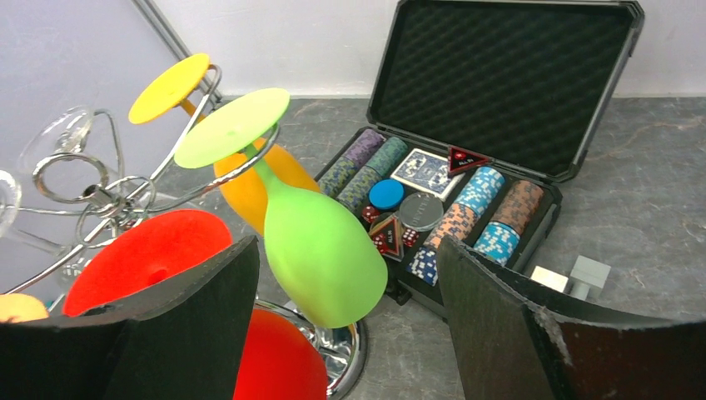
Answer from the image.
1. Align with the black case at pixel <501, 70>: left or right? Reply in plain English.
Right!
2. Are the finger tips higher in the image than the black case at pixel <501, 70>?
No.
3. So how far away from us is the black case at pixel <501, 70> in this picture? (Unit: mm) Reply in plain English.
It's about 494 mm away.
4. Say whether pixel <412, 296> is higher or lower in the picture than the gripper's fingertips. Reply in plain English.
Pixel <412, 296> is lower in the picture.
